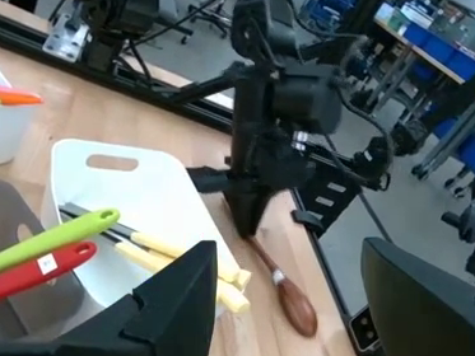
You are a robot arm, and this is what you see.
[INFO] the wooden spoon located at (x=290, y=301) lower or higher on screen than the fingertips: lower
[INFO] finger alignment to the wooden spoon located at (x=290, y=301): right 3.9 cm; down 24.2 cm
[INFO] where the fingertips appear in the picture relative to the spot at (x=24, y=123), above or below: below
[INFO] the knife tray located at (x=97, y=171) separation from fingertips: 37.7 cm
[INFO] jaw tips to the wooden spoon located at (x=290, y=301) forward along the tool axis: 30.8 cm
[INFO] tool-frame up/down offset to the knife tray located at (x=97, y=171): down 8.6 cm
